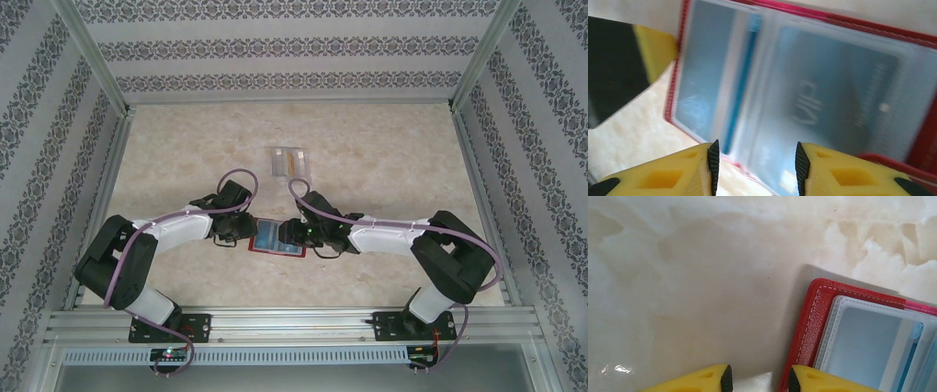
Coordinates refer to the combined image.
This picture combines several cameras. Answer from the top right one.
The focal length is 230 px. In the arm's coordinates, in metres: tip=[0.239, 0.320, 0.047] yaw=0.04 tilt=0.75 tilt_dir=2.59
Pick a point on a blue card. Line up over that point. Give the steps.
Blue card: at (834, 100)
Spot straight below the gripper: (792, 133)
Offset right in the image ≈ 0.021 m
Offset up in the image ≈ 0.019 m
Image right, in the arm's axes = (cos(yaw), sin(yaw)) = (cos(0.04), sin(0.04)) = (0.999, 0.040)
Image up, in the arm's axes = (-sin(yaw), cos(yaw)) = (-0.040, 0.999)
Move = offset right * image right + offset up * image up = 0.021 * (0.999, 0.040) + 0.019 * (-0.040, 0.999) = (0.020, 0.020) m
Goal = tip + move = (0.239, 0.320) + (0.020, 0.020) = (0.259, 0.340) m
Length of the move = sqrt(0.020^2 + 0.020^2) = 0.028 m
Lined up before the move (within 0.02 m)? 0.028 >= 0.02, so no
